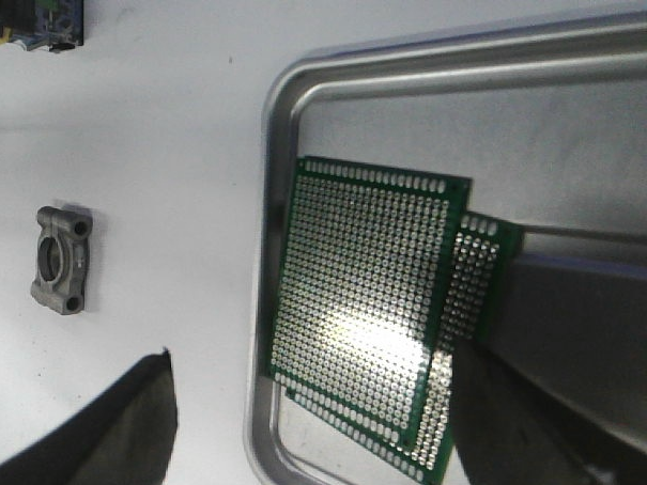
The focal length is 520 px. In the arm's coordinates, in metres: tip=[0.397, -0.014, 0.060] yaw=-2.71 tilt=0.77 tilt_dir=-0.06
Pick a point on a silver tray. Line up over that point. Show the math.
Silver tray: at (534, 111)
Where the gripper would land: (423, 344)
Error right in the picture: about 0.032 m
Error up in the picture: about 0.065 m
Picture right, in the arm's axes = (cos(yaw), sin(yaw)) = (cos(-2.71), sin(-2.71)) = (-0.908, -0.418)
Picture up, in the arm's axes = (-sin(yaw), cos(yaw)) = (0.418, -0.908)
Move = error right * picture right + error up * picture up = 0.032 * (-0.908, -0.418) + 0.065 * (0.418, -0.908) = (-0.002, -0.072) m
Goal = tip + move = (0.397, -0.014) + (-0.002, -0.072) = (0.395, -0.086) m
Length of the move = sqrt((-0.002)^2 + (-0.072)^2) = 0.072 m
Lined up before the move (within 0.02 m)? 0.072 >= 0.02, so no
